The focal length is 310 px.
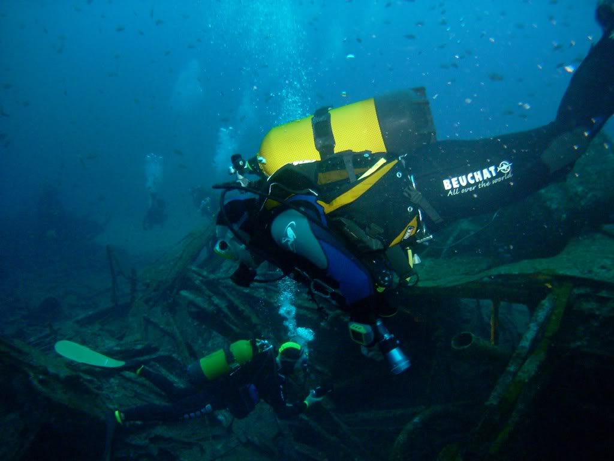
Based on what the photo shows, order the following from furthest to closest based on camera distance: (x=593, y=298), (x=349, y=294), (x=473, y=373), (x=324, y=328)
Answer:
(x=324, y=328)
(x=473, y=373)
(x=593, y=298)
(x=349, y=294)

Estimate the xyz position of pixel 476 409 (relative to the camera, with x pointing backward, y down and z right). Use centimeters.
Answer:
(-377, 217, 205)

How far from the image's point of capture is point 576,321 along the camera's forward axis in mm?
2775

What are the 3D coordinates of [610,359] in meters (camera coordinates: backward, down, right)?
(-2.39, 0.99, 2.33)

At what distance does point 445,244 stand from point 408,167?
301 centimetres

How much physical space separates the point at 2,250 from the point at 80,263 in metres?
8.49

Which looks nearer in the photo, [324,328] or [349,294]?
[349,294]

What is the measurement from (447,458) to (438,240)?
4389mm

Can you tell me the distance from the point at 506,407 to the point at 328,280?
162 centimetres

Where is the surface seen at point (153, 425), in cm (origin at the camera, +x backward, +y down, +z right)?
(-532, 332, -262)

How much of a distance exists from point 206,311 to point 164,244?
2259 centimetres

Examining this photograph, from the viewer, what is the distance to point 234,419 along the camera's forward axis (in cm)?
557

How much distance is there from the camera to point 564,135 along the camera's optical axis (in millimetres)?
3875

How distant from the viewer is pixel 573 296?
2.90 metres

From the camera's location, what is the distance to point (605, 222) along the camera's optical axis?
434 cm

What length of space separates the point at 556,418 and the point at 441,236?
13.2 feet

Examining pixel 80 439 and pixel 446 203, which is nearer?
pixel 446 203

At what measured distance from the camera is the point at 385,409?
4.67 metres

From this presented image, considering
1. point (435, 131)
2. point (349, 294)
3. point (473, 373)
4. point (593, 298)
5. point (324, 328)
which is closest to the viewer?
point (349, 294)

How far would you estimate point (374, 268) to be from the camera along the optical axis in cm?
247

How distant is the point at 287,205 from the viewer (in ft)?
8.54

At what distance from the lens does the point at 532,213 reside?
16.2ft

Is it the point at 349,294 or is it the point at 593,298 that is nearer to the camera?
the point at 349,294
